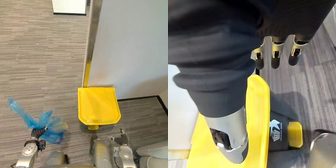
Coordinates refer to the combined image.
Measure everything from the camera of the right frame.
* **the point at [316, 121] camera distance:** 529mm
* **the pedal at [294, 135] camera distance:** 505mm
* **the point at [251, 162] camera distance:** 215mm
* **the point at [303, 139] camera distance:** 531mm
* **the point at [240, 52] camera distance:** 50mm
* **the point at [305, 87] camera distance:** 644mm
